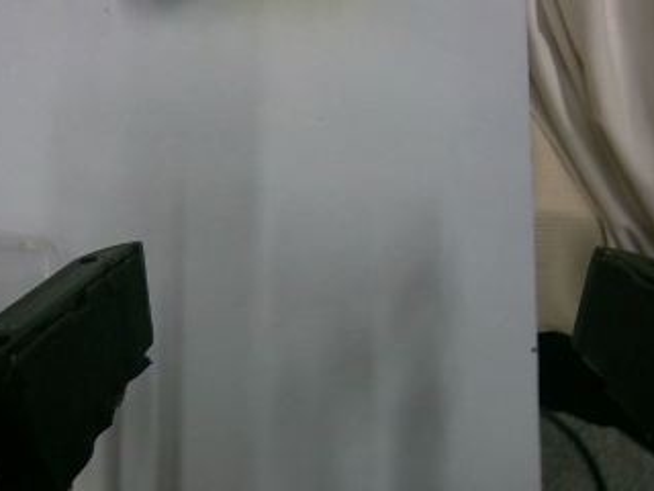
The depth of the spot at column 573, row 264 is 212 mm.
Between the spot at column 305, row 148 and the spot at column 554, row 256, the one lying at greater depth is the spot at column 554, row 256.
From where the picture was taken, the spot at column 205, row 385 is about 147 mm away.
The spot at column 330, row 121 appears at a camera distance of 157 mm.
